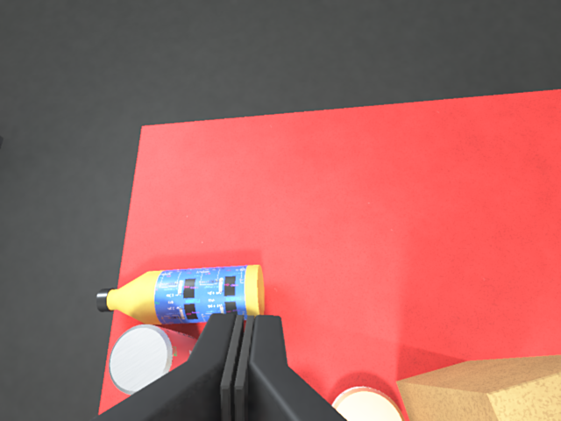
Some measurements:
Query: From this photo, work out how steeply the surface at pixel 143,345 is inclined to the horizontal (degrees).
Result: Approx. 0 degrees.
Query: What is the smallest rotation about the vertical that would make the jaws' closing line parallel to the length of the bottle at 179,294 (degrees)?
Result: Approx. 4 degrees.
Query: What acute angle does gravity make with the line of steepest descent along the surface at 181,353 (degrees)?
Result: Approx. 0 degrees.
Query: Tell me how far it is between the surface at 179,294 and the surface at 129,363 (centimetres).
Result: Approx. 9.8 cm.
